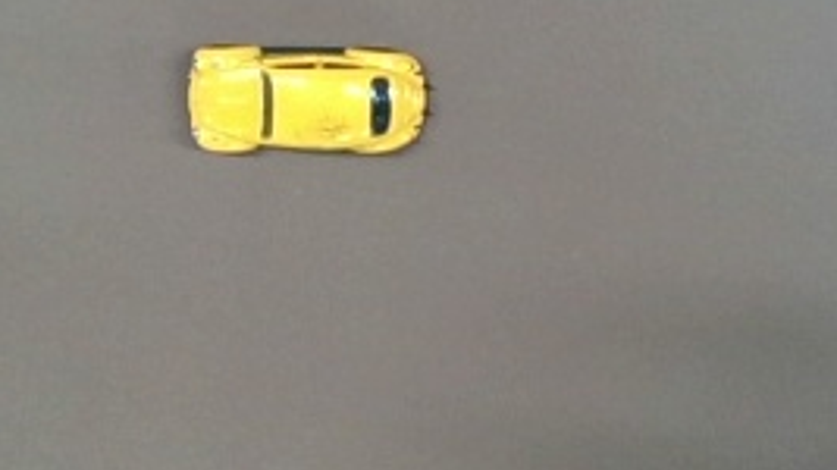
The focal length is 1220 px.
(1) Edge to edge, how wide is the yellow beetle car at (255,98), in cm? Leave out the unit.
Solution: 4.5
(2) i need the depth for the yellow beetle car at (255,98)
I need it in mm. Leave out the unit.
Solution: 530
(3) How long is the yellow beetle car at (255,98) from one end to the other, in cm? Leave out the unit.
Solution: 10.4
